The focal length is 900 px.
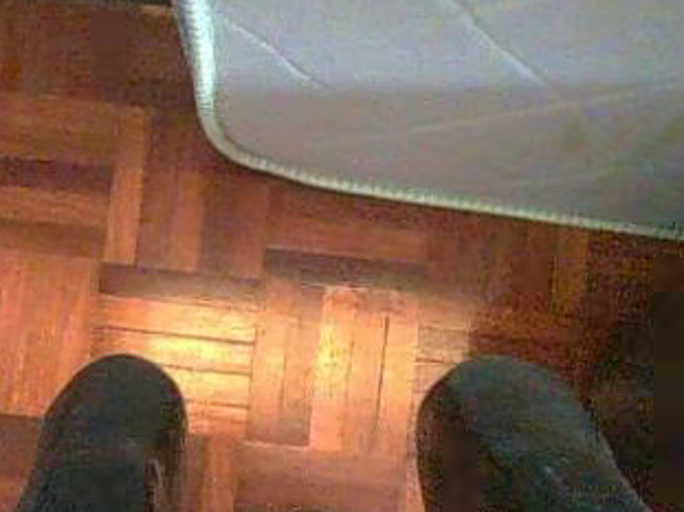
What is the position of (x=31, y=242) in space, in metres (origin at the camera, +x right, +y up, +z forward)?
(-0.226, 0.011, 0.638)

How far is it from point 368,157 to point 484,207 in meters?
0.120

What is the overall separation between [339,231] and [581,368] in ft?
0.657

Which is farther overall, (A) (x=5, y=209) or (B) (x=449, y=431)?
(A) (x=5, y=209)

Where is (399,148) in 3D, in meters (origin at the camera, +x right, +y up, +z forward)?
(0.033, 0.063, 0.551)

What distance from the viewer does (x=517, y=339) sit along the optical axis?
66.2 cm

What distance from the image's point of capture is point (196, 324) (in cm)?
64.0

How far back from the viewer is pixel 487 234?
67.1 cm

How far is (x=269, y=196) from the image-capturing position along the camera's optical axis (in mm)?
660

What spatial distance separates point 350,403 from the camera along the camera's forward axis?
64.3 cm

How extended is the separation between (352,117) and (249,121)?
76mm

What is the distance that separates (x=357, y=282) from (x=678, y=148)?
0.811 feet

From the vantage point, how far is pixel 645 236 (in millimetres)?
682

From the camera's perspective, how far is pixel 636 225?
663 millimetres

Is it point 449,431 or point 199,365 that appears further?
point 199,365

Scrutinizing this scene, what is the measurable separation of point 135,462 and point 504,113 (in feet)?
1.316

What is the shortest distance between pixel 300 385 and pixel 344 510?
9.5 cm

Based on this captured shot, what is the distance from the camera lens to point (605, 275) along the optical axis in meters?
0.674

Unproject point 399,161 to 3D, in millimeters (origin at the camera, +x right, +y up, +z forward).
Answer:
(35, 59, 585)

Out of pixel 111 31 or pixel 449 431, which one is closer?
pixel 449 431

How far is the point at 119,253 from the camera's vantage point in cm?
64.3
